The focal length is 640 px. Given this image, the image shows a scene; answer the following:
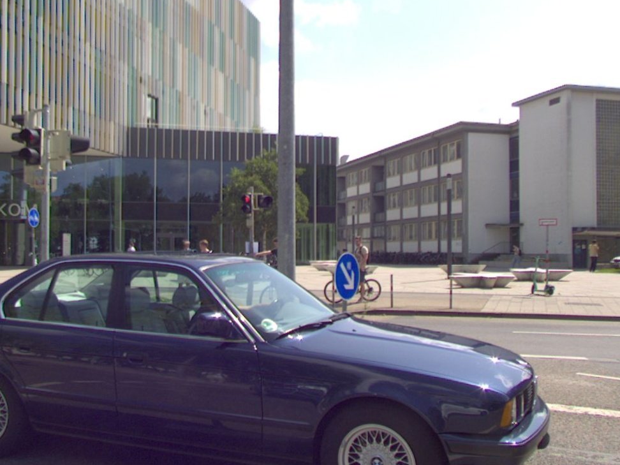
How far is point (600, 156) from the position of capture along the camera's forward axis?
49433 mm

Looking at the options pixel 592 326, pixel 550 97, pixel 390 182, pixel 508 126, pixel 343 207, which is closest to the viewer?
pixel 592 326

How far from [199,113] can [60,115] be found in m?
21.5

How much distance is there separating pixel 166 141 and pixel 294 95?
1579 inches

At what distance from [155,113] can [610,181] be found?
3514 centimetres

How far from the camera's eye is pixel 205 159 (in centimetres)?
4760

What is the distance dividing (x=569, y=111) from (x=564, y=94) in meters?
1.27

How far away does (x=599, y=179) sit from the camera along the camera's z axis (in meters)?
49.3

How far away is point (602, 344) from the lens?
35.6 ft

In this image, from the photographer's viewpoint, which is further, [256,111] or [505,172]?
[256,111]

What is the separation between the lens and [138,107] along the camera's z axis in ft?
156

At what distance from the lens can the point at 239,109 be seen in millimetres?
68859

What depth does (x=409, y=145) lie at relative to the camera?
199 feet

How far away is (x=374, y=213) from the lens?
6989 cm

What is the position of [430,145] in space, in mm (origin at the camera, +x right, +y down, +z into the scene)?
(10567, -7504, 58205)

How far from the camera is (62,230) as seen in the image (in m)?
44.0

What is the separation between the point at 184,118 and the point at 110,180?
12.2 meters

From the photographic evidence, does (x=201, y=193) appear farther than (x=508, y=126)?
No

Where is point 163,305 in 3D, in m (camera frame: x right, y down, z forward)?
(-1.24, 0.60, 5.26)

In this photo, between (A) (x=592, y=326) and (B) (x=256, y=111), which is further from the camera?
(B) (x=256, y=111)

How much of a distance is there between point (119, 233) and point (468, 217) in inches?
1091

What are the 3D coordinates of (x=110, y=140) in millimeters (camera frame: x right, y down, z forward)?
(-14139, -6337, 43783)

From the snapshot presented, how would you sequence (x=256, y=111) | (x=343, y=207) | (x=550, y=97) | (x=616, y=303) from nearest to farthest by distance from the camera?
(x=616, y=303)
(x=550, y=97)
(x=256, y=111)
(x=343, y=207)
